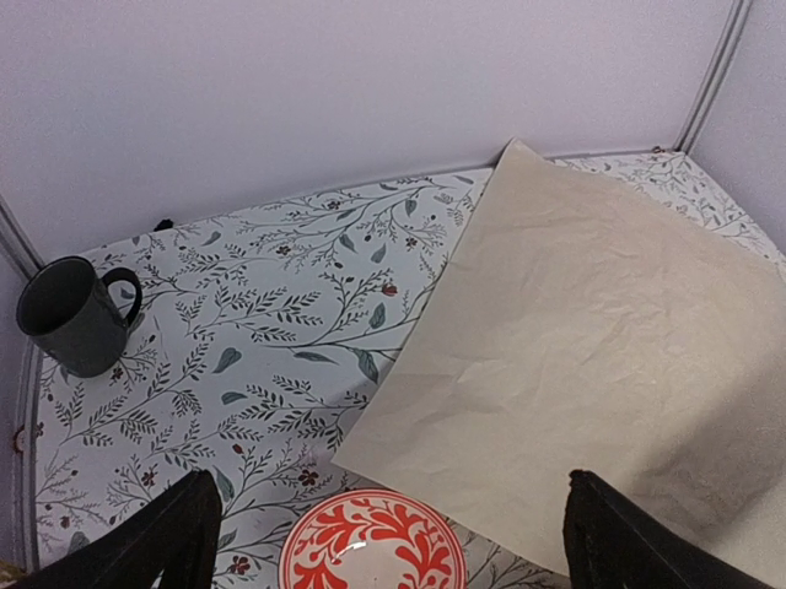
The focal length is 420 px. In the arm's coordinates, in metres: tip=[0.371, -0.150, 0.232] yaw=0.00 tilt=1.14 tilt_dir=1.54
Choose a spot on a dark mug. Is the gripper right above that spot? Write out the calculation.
Dark mug: pixel (75, 330)
Where the gripper would land: (371, 552)
Error right in the picture ≈ -0.256 m
Error up in the picture ≈ 0.133 m
Picture right, in the arm's axes = (cos(yaw), sin(yaw)) = (cos(0.00), sin(0.00)) = (1.000, 0.000)
Picture up, in the arm's axes = (-sin(yaw), cos(yaw)) = (0.000, 1.000)
Move = error right × picture right + error up × picture up = -0.256 × (1.000, 0.000) + 0.133 × (0.000, 1.000) = (-0.256, 0.133) m
New position = tip + move = (0.371, -0.150) + (-0.256, 0.133) = (0.115, -0.017) m
Length of the move = √((-0.256)² + 0.133²) = 0.288 m
Lined up (within 0.02 m)? 0.288 ≥ 0.02, so no
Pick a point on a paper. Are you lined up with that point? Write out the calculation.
Paper: pixel (596, 334)
Where the gripper would land: (371, 552)
Error right in the picture ≈ 0.228 m
Error up in the picture ≈ 0.200 m
Picture right, in the arm's axes = (cos(yaw), sin(yaw)) = (cos(0.00), sin(0.00)) = (1.000, 0.000)
Picture up, in the arm's axes = (-sin(yaw), cos(yaw)) = (0.000, 1.000)
Move = error right × picture right + error up × picture up = 0.228 × (1.000, 0.000) + 0.200 × (0.000, 1.000) = (0.228, 0.200) m
New position = tip + move = (0.371, -0.150) + (0.228, 0.200) = (0.599, 0.050) m
Length of the move = √(0.228² + 0.200²) = 0.303 m
Lined up (within 0.02 m)? 0.303 ≥ 0.02, so no
